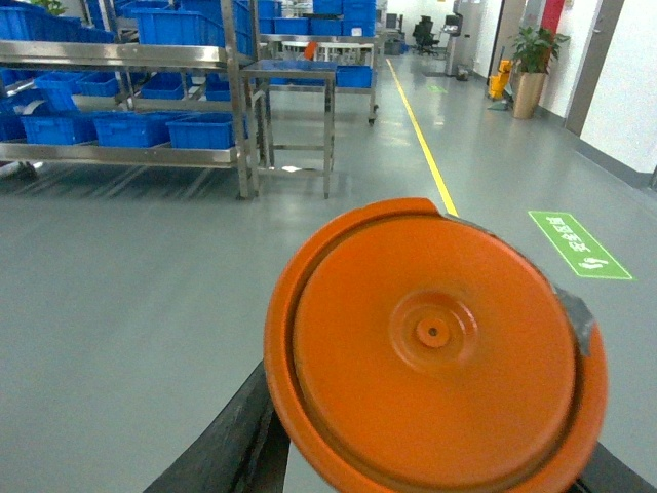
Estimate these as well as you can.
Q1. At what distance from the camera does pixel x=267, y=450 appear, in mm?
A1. 70 mm

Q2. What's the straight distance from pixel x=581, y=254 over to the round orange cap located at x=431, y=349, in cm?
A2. 244.4 cm

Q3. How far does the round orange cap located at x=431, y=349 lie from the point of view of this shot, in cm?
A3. 6.7 cm

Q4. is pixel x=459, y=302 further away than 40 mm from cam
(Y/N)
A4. Y

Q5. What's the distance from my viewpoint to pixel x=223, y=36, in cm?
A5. 236.8 cm

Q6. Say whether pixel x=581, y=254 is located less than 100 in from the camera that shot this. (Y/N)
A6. Y

